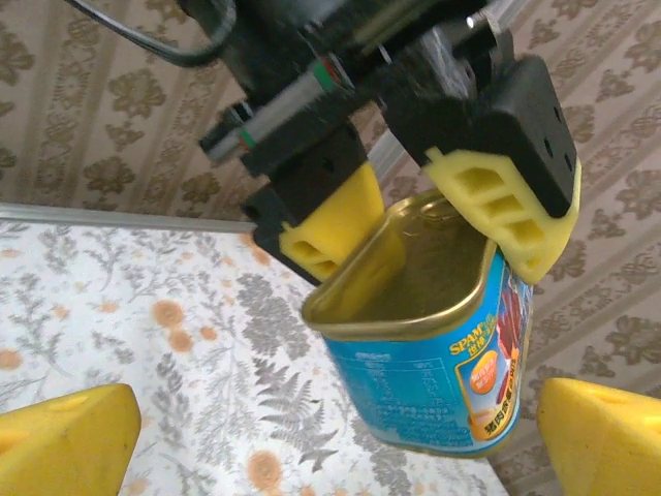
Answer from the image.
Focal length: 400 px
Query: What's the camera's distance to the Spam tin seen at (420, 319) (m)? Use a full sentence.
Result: The Spam tin seen at (420, 319) is at a depth of 0.096 m.
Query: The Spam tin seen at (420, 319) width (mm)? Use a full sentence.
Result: A gripper closing on the Spam tin seen at (420, 319) needs an opening of about 70 mm.
